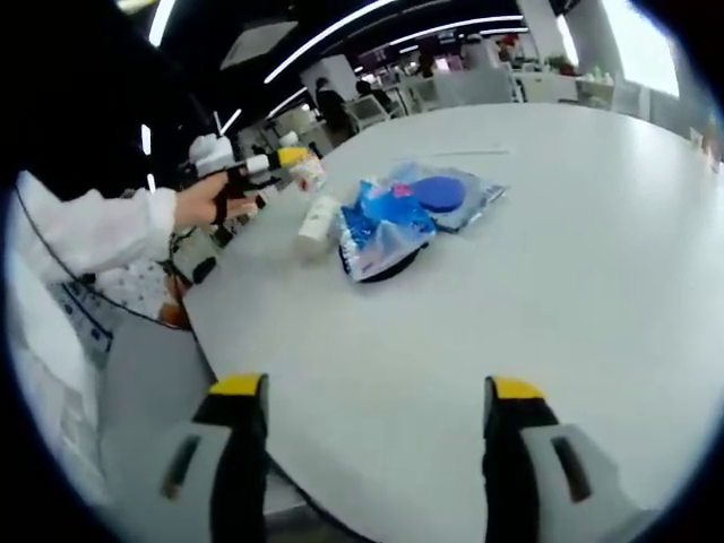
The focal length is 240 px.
<question>I need to know which is nearer the camera, point (x=476, y=170) or point (x=286, y=199).</question>
<answer>Point (x=476, y=170)</answer>
<question>Assess if point (x=313, y=427) is at a larger distance from the camera than point (x=440, y=188).</question>
<answer>No</answer>
<question>What is the depth value of point (x=291, y=111)? Answer in inches.</question>
<answer>Approx. 166.3 inches</answer>
<question>From where this photo was taken, how far away is point (x=252, y=131)? Answer in inches.</question>
<answer>Approx. 169.4 inches</answer>
<question>Point (x=287, y=286) closer than 20 inches to the lens?</question>
<answer>Yes</answer>
<question>Calculate the distance from point (x=313, y=427) to point (x=252, y=131). Answer in inches.</question>
<answer>Approx. 238.6 inches</answer>
<question>Please compute the straight-line distance between point (x=440, y=188) and point (x=286, y=199). Answer in inches.</question>
<answer>Approx. 20.4 inches</answer>
